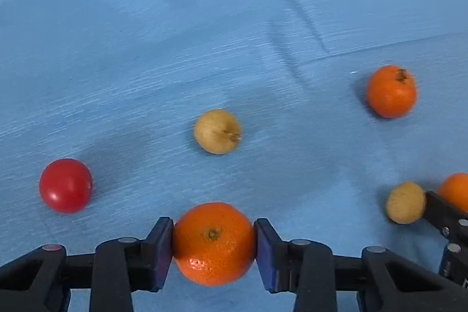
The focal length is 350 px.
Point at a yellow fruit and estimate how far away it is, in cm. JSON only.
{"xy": [217, 131], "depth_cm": 19.2}
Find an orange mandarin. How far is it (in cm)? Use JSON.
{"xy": [214, 244], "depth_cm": 12.7}
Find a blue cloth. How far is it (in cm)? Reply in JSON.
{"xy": [131, 64], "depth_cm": 22.7}
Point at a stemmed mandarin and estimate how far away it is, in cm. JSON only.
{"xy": [392, 90], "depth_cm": 21.0}
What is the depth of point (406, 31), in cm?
26.8
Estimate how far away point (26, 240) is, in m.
0.171
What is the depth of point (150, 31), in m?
0.239
